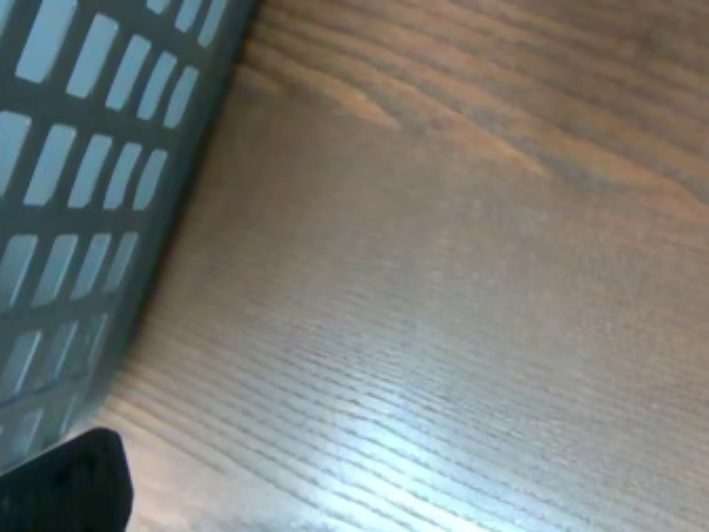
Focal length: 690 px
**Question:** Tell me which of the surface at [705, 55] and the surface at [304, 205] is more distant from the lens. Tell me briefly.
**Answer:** The surface at [304, 205], it's more distant.

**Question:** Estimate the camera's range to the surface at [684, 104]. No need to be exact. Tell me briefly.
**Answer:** 28 cm, roughly.

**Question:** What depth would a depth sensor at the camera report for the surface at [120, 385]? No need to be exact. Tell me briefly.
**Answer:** 36 cm.

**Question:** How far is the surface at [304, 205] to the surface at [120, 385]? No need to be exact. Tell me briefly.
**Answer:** approx 13 cm

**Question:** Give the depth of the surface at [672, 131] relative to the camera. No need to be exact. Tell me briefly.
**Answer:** The camera is 29 cm from the surface at [672, 131].

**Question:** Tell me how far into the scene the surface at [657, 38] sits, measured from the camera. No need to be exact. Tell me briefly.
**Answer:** 29 cm, roughly.

